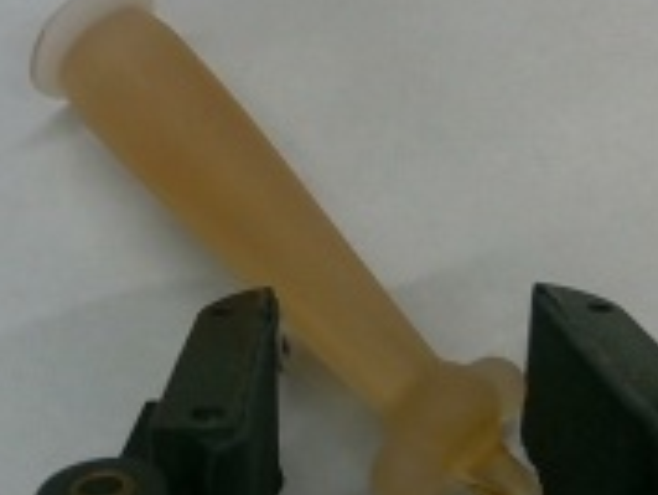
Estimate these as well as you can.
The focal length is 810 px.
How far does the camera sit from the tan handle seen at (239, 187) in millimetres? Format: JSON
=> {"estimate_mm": 97}
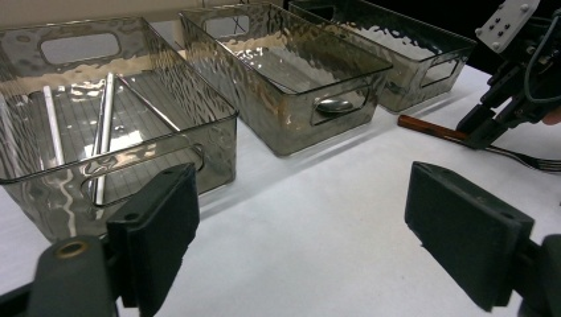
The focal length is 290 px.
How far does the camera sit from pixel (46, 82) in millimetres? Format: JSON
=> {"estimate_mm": 355}
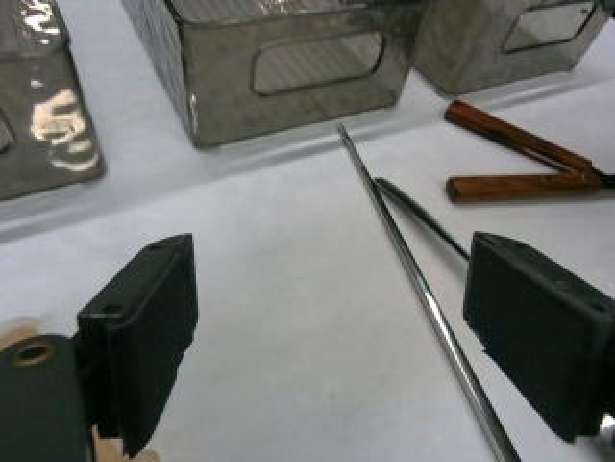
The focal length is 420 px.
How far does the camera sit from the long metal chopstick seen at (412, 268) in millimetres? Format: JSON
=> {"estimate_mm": 212}
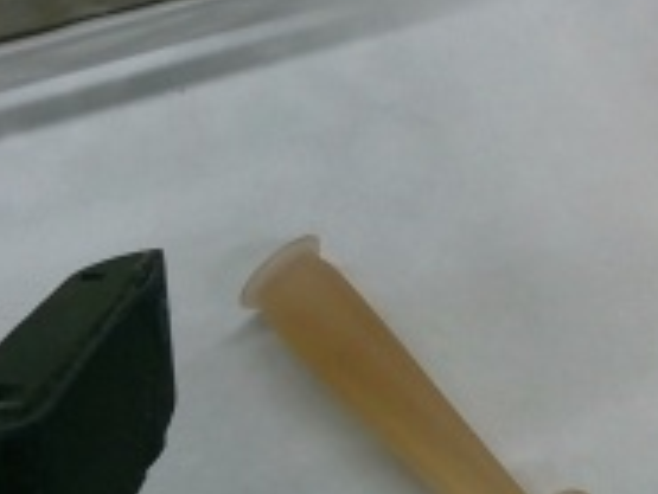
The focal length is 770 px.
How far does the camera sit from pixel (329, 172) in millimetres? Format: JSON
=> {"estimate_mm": 184}
